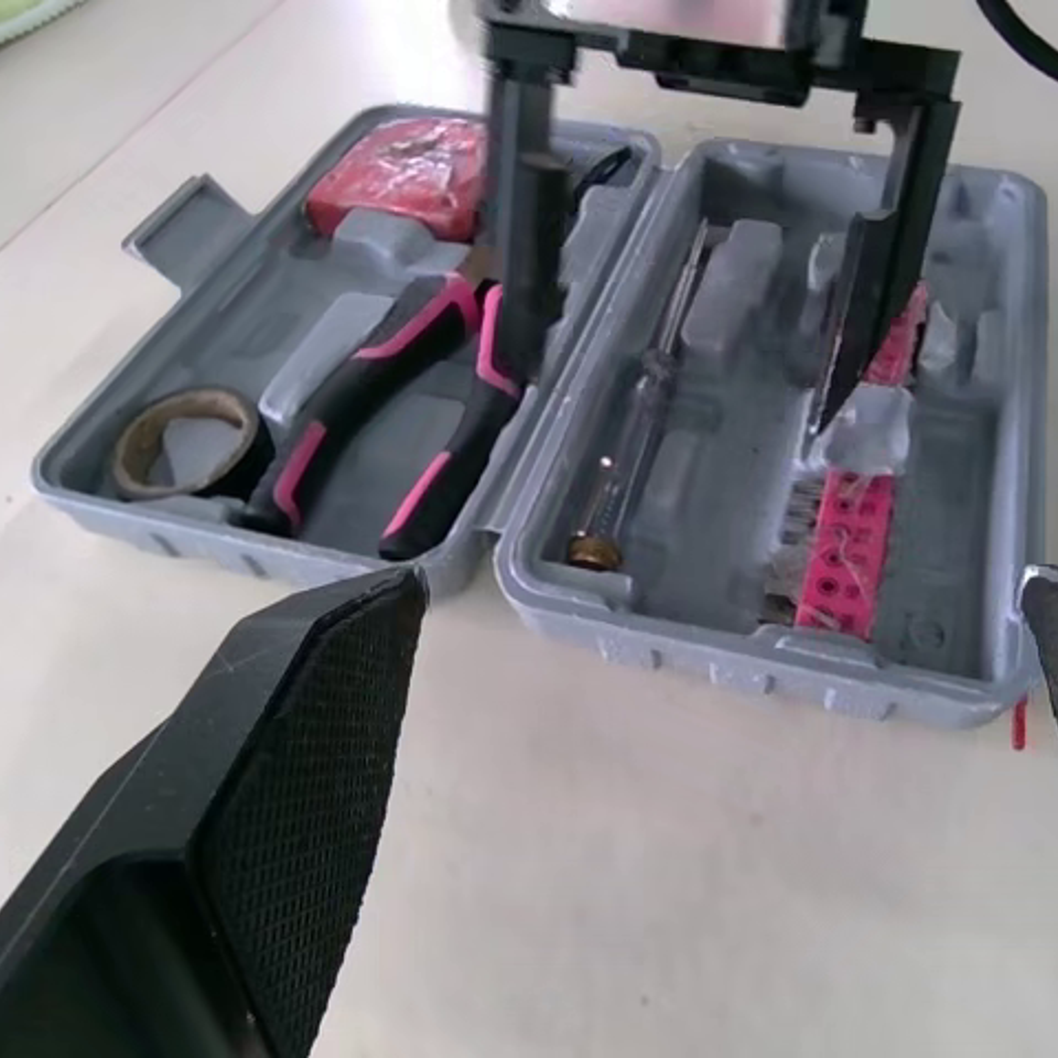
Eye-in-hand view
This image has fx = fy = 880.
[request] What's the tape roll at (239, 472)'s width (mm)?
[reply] 41
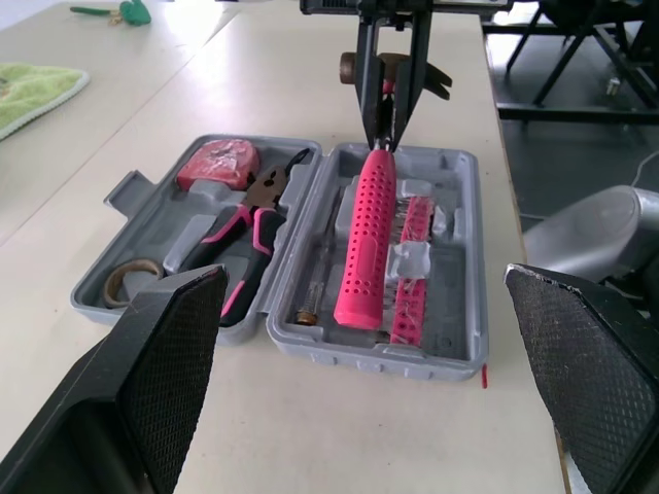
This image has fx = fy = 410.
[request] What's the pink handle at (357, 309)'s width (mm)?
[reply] 21
